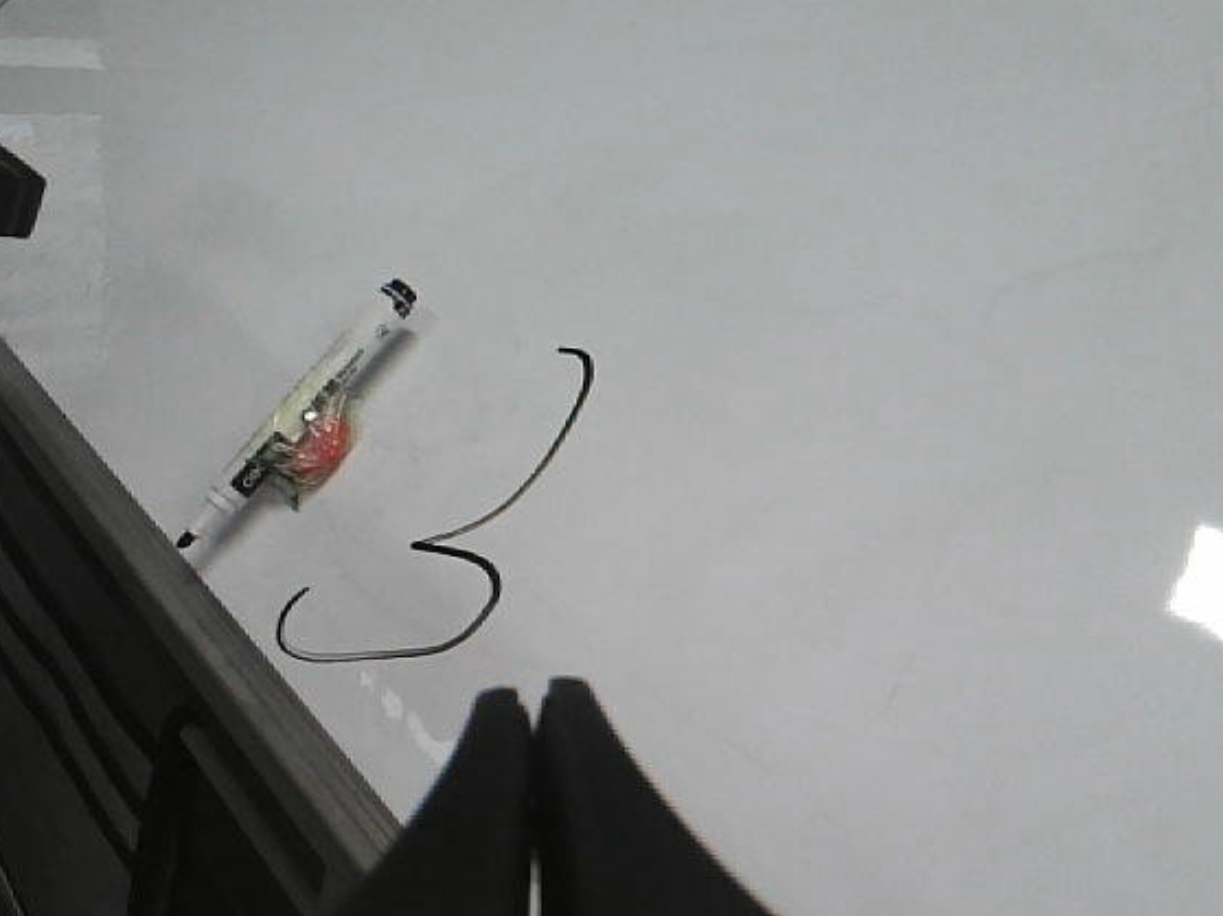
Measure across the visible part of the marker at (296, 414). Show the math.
Physical size ≈ 14.1 cm
Opposite edges: (178, 546), (411, 287)
Size in the image = sqrt((411 - 178)^2 + (546 - 287)^2) = 348 px
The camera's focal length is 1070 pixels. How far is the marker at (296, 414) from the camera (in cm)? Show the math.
Depth = focal length * physical size / size in the image = 1070 * 14.1 / 348 = 43.4 cm
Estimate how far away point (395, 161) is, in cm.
53.3
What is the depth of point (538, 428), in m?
0.411
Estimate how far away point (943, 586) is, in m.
0.322
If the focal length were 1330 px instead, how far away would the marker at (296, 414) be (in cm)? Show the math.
Depth = focal length * physical size / size in the image = 1330 * 14.1 / 348 = 53.9 cm
